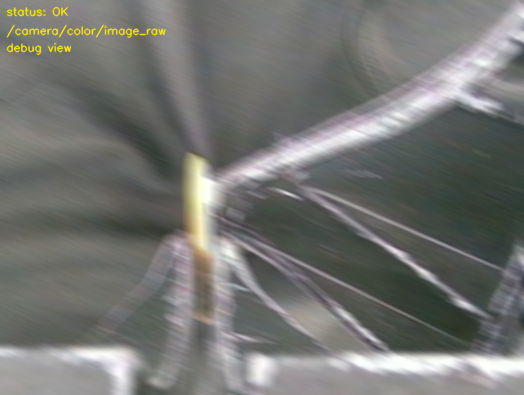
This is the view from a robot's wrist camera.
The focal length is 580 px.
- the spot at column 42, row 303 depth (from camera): 6.7 inches
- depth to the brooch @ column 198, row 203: 5.6 inches
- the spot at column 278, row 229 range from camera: 5.6 inches
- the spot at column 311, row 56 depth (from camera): 7.9 inches
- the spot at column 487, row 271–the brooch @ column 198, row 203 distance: 2.6 inches
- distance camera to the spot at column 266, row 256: 5.7 inches
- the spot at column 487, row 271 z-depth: 4.6 inches
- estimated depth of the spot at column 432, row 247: 4.7 inches
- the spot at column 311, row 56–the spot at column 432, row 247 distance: 4.0 inches
